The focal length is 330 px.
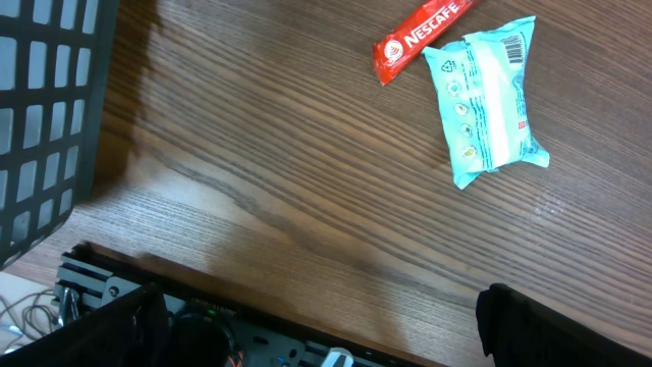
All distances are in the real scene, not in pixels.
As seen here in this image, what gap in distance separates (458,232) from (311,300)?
6.49 inches

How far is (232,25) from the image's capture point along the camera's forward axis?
27.4 centimetres

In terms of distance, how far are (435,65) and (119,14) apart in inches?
10.39

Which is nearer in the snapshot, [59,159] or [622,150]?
[59,159]

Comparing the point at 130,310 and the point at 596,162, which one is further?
the point at 596,162

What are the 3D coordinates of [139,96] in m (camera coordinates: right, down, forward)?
(-0.166, -0.077, 0.290)

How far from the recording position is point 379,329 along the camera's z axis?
355 millimetres

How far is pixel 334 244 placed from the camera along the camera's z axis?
1.076 feet

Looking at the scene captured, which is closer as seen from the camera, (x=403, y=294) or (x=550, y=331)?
(x=550, y=331)

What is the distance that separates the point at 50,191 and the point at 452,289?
0.36m

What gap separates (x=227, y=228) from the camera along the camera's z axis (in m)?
0.32

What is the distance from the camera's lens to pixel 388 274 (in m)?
0.34

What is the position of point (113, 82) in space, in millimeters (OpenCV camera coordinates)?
(-187, -89, 287)

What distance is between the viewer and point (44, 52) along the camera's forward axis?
7.47 inches

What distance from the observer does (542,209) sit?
317 mm

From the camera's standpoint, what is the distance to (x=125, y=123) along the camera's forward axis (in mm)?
297

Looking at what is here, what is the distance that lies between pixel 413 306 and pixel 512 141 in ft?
0.64

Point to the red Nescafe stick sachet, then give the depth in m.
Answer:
[423, 37], 0.265 m
